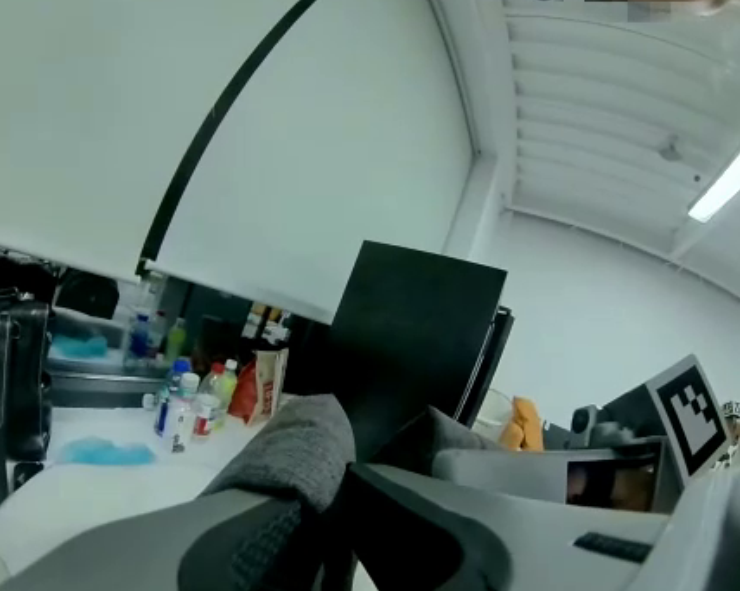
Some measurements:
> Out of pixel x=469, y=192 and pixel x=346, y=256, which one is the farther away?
Pixel x=469, y=192 is the more distant one.
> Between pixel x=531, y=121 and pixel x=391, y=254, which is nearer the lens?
That would be pixel x=391, y=254.
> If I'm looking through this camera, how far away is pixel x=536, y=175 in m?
Roughly 2.47 m.
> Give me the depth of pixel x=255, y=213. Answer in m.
Around 0.64 m.
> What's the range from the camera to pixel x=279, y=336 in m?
It's roughly 1.25 m from the lens.
